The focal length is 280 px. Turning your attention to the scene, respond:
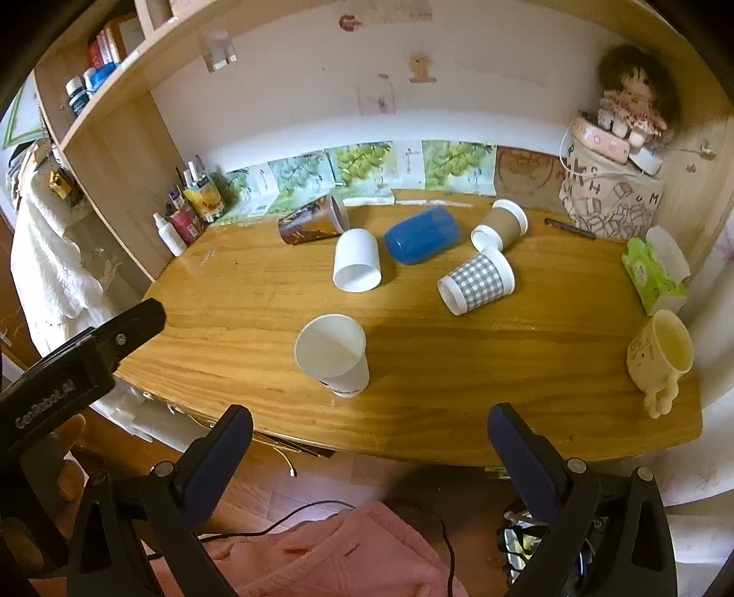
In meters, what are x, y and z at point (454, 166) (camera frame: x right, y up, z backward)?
(0.175, 0.335, -0.515)

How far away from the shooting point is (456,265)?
1.364ft

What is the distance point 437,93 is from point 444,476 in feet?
3.540

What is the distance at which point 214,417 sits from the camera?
13.44 inches

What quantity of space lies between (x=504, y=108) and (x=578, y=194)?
215 millimetres

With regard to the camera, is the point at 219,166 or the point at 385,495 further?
the point at 385,495

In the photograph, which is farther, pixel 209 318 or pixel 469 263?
pixel 209 318

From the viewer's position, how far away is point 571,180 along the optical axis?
39.9 centimetres

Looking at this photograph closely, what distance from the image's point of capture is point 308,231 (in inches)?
18.19

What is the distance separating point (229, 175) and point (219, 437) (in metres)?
0.753

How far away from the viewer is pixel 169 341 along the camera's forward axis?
1.418 feet

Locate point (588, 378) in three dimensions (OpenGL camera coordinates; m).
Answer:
(0.279, -0.069, -0.281)

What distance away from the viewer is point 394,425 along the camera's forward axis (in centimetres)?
30.1

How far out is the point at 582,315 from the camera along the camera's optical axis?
1.083ft

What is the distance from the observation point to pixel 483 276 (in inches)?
12.71

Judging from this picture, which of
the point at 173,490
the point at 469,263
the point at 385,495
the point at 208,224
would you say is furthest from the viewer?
the point at 385,495

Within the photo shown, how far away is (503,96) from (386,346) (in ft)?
1.657

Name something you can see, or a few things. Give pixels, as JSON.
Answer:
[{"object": "fabric basket", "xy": [610, 201]}]
